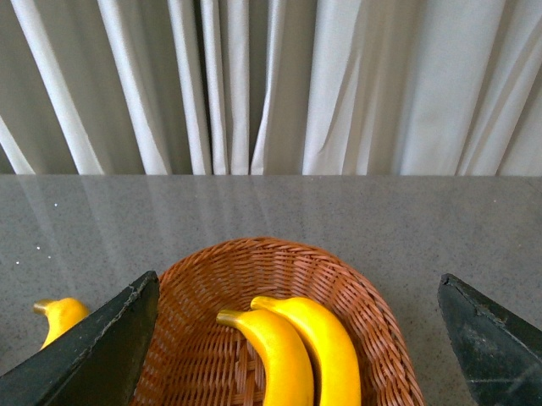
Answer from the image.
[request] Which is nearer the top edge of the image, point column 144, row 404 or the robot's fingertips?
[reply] The robot's fingertips are nearer the top of the image than point column 144, row 404.
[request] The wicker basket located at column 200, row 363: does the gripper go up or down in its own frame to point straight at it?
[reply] For pointing at the wicker basket located at column 200, row 363, the required vertical shift in the tool frame is down.
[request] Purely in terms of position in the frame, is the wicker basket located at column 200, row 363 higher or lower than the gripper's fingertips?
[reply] In the frame, the wicker basket located at column 200, row 363 appears lower than the gripper's fingertips.
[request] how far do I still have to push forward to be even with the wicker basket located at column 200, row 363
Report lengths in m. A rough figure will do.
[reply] About 0.12 meters along the axis.
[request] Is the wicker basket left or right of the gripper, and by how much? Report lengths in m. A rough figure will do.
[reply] Roughly 0.08 meters to the left for the wicker basket.
